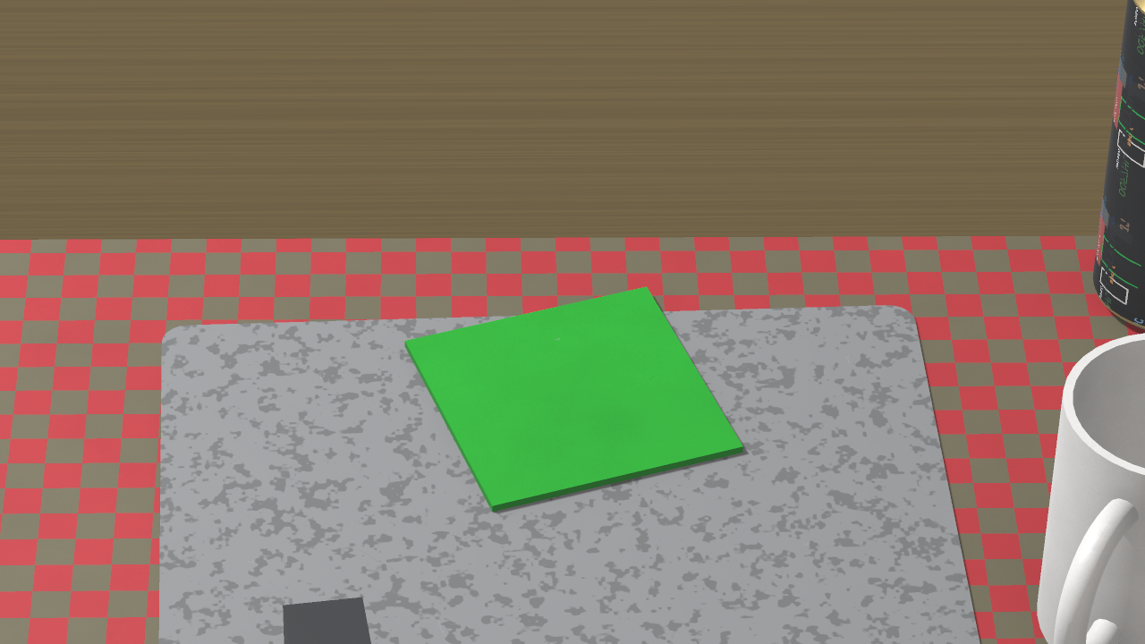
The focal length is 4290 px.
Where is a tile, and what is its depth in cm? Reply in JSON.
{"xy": [572, 398], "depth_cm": 144.5}
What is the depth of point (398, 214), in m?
1.967
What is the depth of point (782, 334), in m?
1.477
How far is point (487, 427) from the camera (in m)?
1.432
